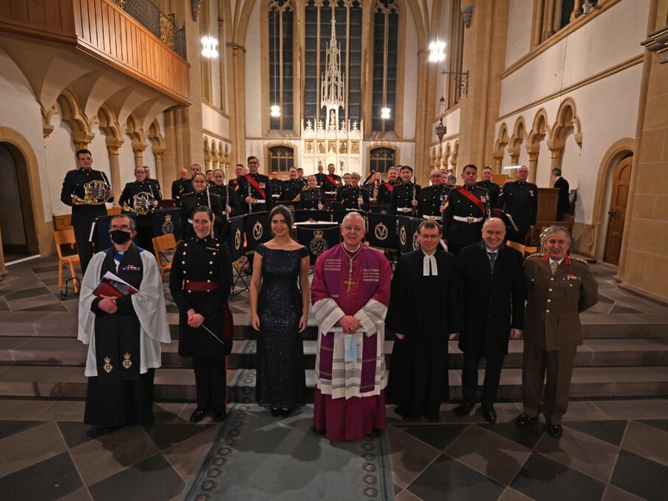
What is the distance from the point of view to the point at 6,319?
14.9 ft

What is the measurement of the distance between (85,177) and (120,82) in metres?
4.15

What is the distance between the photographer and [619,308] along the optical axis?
16.5 ft

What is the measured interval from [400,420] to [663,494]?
6.09 feet

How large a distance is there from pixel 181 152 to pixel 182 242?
34.1 feet

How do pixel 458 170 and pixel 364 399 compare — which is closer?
pixel 364 399

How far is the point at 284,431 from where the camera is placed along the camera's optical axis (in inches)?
132

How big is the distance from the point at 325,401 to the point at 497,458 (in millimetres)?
1372

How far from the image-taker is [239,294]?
5663mm

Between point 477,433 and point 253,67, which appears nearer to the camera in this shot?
point 477,433

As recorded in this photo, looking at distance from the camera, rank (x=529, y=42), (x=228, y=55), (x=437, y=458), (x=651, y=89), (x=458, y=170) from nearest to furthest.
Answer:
(x=437, y=458)
(x=651, y=89)
(x=529, y=42)
(x=458, y=170)
(x=228, y=55)

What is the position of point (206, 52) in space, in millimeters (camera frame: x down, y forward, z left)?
(-6609, 13601, 4264)

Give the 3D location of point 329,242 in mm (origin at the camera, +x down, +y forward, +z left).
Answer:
(-116, 6123, 65)

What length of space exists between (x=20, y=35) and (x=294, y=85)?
16.6m

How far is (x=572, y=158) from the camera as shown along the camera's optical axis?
8699 mm

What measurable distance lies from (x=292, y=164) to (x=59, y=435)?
19.8m

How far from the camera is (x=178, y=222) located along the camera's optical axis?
22.3ft

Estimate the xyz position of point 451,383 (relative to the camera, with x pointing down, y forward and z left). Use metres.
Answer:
(1.30, 3.93, -1.15)

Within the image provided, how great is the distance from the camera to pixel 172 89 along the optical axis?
10441 millimetres

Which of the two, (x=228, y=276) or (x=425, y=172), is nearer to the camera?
(x=228, y=276)

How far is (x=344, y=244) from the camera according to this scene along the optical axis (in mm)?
3087

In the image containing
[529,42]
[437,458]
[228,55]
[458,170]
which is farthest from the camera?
[228,55]

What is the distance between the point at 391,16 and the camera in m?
21.4
